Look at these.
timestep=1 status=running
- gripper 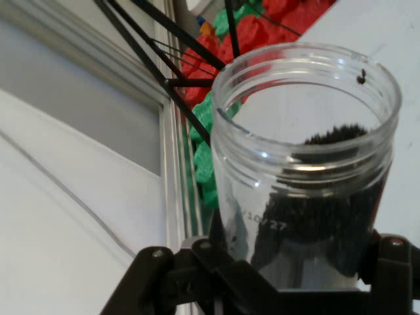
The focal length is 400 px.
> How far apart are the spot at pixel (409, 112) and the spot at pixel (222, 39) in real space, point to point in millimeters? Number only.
704
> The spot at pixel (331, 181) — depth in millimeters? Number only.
120
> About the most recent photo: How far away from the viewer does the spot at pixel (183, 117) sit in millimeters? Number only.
1004
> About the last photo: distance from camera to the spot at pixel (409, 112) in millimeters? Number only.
458
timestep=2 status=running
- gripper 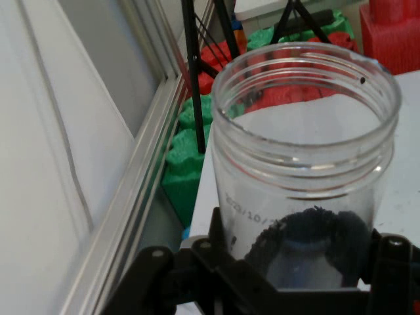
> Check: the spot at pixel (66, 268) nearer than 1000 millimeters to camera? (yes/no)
yes
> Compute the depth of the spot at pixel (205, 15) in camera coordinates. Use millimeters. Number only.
1418
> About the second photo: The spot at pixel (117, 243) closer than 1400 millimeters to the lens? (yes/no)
yes
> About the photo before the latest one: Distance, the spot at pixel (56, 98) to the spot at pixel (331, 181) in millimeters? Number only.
776
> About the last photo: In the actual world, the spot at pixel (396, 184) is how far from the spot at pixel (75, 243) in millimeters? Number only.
493
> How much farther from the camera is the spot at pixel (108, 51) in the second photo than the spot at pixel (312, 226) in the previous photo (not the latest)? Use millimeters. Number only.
718
